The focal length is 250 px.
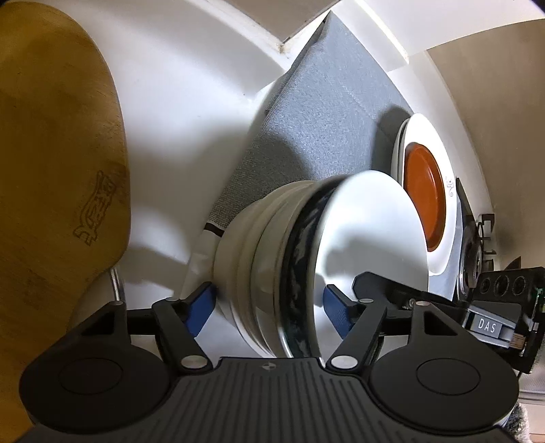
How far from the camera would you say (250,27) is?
120 mm

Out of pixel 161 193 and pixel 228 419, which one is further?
pixel 161 193

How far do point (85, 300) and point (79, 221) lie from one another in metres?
0.046

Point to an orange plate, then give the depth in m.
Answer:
(425, 194), 0.328 m

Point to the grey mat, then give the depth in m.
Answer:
[319, 112], 0.220 m

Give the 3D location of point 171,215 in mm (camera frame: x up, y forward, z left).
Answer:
(8, 153, 62)

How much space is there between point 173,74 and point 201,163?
7.1 cm

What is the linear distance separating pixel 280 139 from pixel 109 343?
0.182 m

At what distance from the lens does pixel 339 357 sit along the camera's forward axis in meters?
0.062

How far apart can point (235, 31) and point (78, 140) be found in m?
0.114

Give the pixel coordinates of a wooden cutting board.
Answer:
[50, 170]

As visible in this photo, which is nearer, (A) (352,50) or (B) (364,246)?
(B) (364,246)

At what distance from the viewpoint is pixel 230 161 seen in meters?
0.176

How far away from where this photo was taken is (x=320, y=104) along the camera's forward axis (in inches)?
8.70

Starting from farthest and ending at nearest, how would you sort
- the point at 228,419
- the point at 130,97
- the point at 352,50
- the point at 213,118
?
1. the point at 352,50
2. the point at 213,118
3. the point at 130,97
4. the point at 228,419

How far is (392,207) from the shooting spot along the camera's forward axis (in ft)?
0.481

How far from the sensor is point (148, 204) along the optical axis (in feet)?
0.474

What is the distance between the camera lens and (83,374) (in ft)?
0.146

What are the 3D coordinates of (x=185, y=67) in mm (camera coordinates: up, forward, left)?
(114, 149, 60)

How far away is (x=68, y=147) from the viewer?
108 mm

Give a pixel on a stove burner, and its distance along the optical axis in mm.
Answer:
[473,269], 472 mm
